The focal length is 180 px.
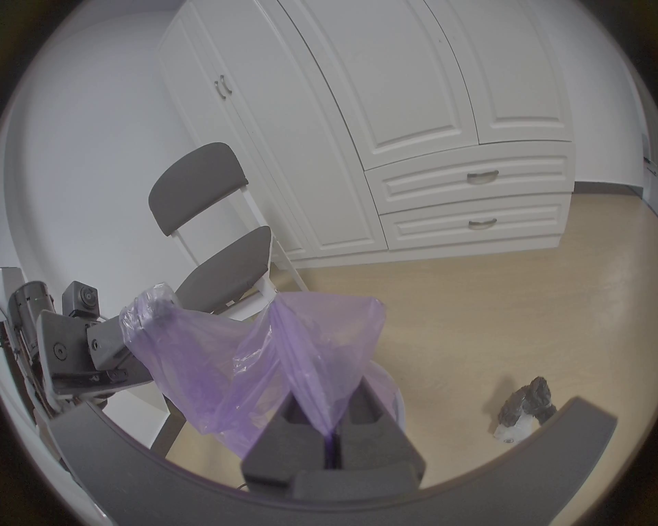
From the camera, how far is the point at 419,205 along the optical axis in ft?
1.944

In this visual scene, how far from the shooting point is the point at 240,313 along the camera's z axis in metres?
0.350

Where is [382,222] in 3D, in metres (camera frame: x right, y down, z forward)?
(0.221, -0.168, 0.707)

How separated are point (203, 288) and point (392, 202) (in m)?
0.664

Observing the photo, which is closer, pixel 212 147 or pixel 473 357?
pixel 473 357

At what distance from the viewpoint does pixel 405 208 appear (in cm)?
62.6

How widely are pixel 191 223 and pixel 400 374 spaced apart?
118.7 centimetres

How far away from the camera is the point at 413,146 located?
469 millimetres

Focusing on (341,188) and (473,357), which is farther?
(341,188)

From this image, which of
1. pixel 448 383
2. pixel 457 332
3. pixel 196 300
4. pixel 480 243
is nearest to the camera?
pixel 196 300

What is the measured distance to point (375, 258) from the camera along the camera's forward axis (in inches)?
34.02

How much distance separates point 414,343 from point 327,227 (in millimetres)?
602

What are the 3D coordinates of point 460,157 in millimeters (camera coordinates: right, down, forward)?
(412, -332, 427)

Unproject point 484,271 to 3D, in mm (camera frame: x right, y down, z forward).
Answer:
(603, 30, 553)

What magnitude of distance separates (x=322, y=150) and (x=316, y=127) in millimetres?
86

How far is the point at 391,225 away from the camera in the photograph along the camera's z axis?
70.0 cm

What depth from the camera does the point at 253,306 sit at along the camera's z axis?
0.353 meters

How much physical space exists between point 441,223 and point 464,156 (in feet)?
0.846

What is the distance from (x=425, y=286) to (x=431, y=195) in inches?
13.49

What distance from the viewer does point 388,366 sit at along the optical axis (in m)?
0.473

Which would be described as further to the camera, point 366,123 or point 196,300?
point 366,123

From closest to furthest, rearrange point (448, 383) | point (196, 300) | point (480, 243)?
1. point (196, 300)
2. point (448, 383)
3. point (480, 243)

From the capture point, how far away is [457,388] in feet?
1.102
